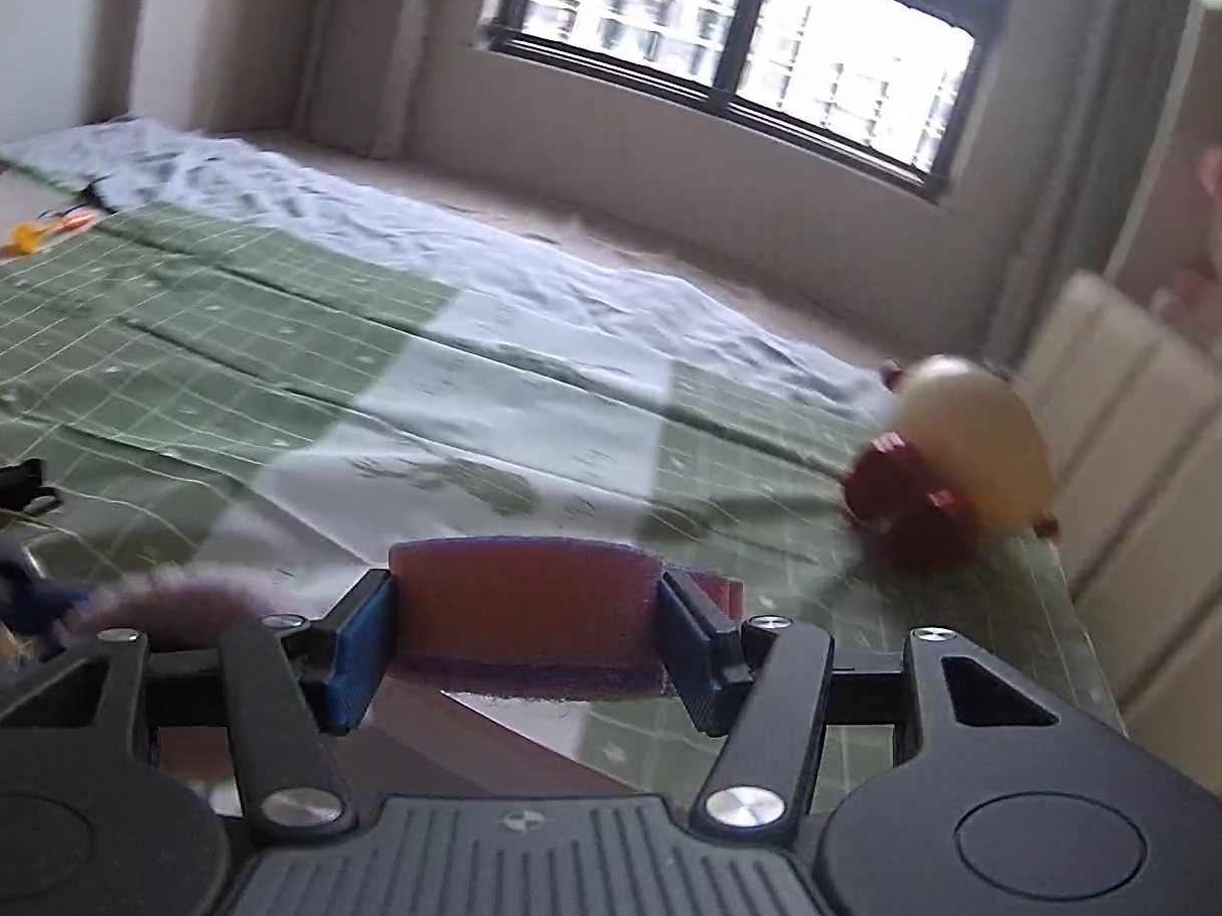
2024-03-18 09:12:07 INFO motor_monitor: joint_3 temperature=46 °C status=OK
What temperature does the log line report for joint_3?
The log line reports 46 °C for joint_3.
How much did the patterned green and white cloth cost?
Can't tell from the photo.
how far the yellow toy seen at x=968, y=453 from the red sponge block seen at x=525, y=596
696mm
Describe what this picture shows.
A black gripper holds a reddish, soft-looking block above a bed-like surface covered with a green and white patterned cloth, with a few colourful objects around it and a window in the wall behind.
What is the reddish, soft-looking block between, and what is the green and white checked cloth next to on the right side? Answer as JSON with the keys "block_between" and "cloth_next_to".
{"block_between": "the two gripper jaws", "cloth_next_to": "a cream padded panel with vertical seams"}
